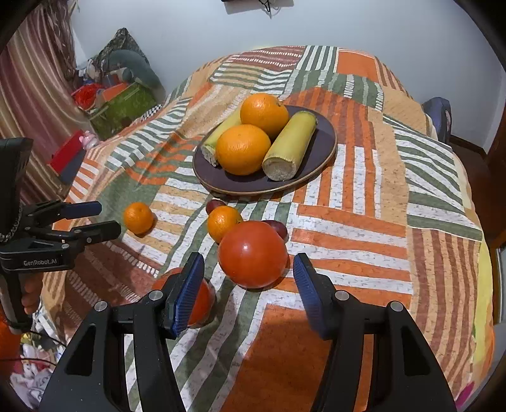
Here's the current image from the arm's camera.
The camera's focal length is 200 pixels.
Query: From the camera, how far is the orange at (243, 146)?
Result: I'd say 196 mm.
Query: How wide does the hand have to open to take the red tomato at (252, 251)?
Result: Looks like 46 mm.
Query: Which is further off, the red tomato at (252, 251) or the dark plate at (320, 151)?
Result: the dark plate
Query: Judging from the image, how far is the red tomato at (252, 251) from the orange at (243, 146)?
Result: That's roughly 116 mm.
